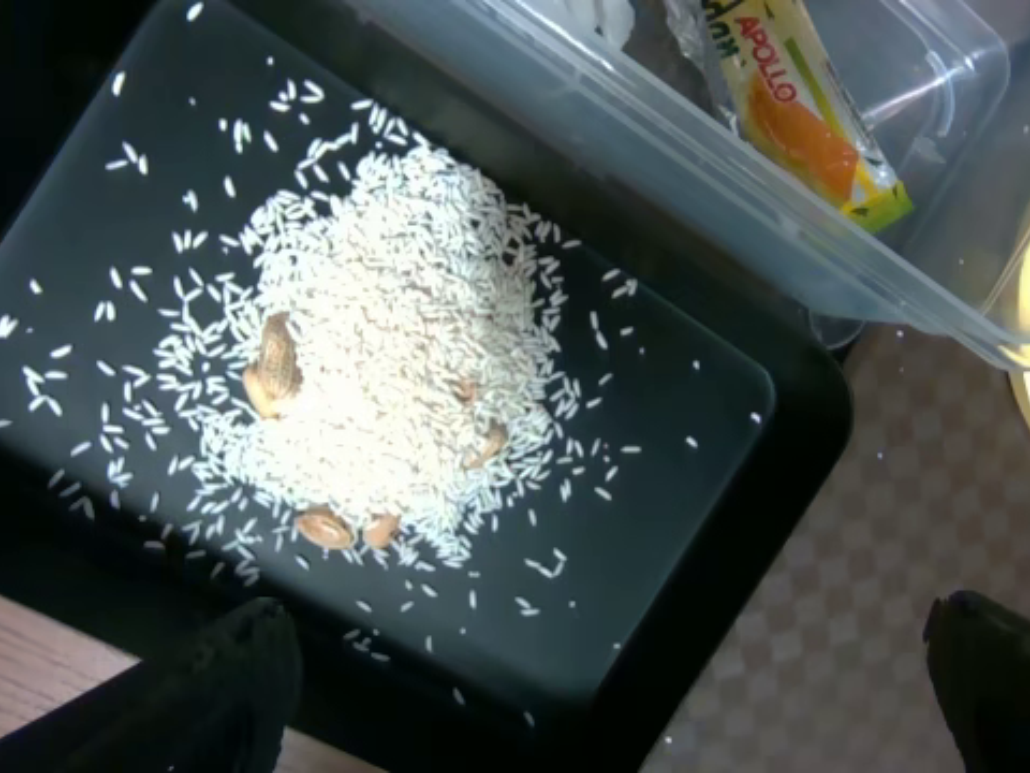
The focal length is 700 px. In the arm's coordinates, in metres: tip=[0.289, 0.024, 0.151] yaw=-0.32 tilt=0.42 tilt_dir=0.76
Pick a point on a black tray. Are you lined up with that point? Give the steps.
Black tray: pixel (18, 84)
Going straight down, the gripper lands at: (514, 444)
Offset right in the image ≈ -0.142 m
Offset up in the image ≈ 0.111 m
Image right, in the arm's axes = (cos(yaw), sin(yaw)) = (cos(-0.32), sin(-0.32)) = (0.949, -0.315)
Image up, in the arm's axes = (-sin(yaw), cos(yaw)) = (0.315, 0.949)
Move = offset right * image right + offset up * image up = -0.142 * (0.949, -0.315) + 0.111 * (0.315, 0.949) = (-0.100, 0.150) m
Goal = tip + move = (0.289, 0.024) + (-0.100, 0.150) = (0.189, 0.174) m
Distance to move = sqrt((-0.100)^2 + 0.150^2) = 0.180 m
Lined up (within 0.02 m)? 0.180 >= 0.02, so no
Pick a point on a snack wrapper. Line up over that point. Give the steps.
Snack wrapper: pixel (801, 121)
Going straight down, the gripper lands at: (514, 444)
Offset right in the image ≈ 0.098 m
Offset up in the image ≈ 0.114 m
Image right, in the arm's axes = (cos(yaw), sin(yaw)) = (cos(-0.32), sin(-0.32)) = (0.949, -0.315)
Image up, in the arm's axes = (-sin(yaw), cos(yaw)) = (0.315, 0.949)
Move = offset right * image right + offset up * image up = 0.098 * (0.949, -0.315) + 0.114 * (0.315, 0.949) = (0.129, 0.077) m
Goal = tip + move = (0.289, 0.024) + (0.129, 0.077) = (0.418, 0.101) m
Distance to move = sqrt(0.129^2 + 0.077^2) = 0.150 m
Lined up already (within 0.02 m)? 0.150 >= 0.02, so no
